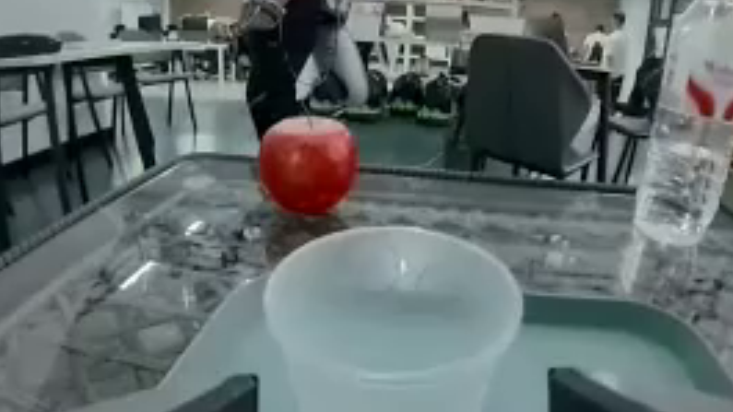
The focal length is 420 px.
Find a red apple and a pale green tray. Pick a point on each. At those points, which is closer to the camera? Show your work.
Red apple: at (308, 164), depth ≈ 30.2 cm
Pale green tray: at (679, 347), depth ≈ 19.0 cm
Comparison: 19.0 < 30.2
Answer: pale green tray
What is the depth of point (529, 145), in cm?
127.6
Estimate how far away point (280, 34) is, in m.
1.57
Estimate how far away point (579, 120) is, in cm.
119.2
